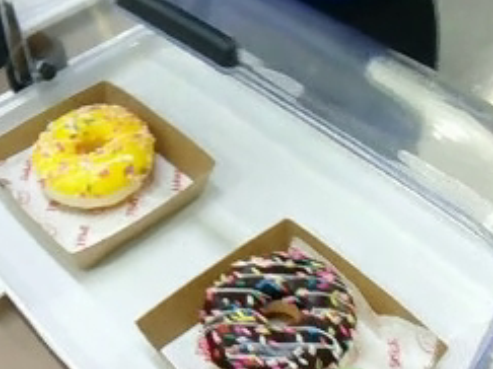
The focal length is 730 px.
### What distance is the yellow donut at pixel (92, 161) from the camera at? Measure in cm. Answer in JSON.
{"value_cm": 53.1}

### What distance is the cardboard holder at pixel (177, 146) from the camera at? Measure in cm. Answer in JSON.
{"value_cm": 55.3}

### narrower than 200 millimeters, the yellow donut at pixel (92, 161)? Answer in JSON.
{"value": true}

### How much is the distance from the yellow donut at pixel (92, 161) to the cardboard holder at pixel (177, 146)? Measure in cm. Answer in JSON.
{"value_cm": 6.7}

